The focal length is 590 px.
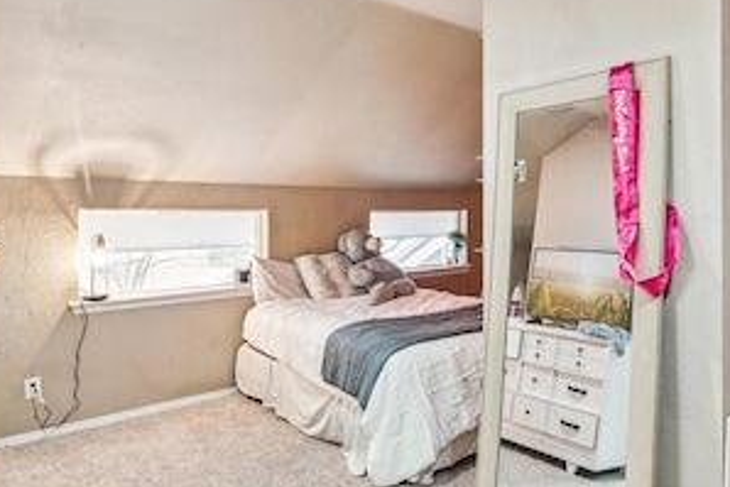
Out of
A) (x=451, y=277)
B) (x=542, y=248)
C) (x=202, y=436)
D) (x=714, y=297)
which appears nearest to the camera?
(x=714, y=297)

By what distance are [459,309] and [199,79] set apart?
2159 mm

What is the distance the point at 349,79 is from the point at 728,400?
3.05 meters

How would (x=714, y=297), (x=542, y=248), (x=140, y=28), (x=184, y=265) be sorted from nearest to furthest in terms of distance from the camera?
1. (x=714, y=297)
2. (x=542, y=248)
3. (x=140, y=28)
4. (x=184, y=265)

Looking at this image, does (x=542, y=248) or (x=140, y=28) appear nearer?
(x=542, y=248)

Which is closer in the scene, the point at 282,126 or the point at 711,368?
the point at 711,368

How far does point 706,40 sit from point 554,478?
1519 millimetres

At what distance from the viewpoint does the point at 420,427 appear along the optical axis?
2922 mm

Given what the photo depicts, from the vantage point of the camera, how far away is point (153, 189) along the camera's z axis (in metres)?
4.37

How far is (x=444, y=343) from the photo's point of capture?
10.5 ft

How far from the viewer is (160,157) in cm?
414

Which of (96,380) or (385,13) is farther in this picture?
(96,380)

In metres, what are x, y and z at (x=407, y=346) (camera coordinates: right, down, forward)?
(0.26, 0.53, 3.13)

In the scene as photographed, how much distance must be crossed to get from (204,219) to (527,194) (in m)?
3.17

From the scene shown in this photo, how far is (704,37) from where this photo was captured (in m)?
1.53

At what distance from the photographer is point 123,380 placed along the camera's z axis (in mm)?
4274

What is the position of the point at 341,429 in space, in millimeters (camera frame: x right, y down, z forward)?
(-81, 1025, 3420)

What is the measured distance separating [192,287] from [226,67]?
1761 millimetres

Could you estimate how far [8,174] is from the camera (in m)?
3.95

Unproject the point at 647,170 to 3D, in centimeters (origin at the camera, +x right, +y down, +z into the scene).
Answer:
(87, -23, 166)

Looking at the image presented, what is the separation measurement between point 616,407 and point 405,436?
52.3 inches

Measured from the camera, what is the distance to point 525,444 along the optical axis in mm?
2073

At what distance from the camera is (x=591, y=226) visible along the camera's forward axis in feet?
6.17
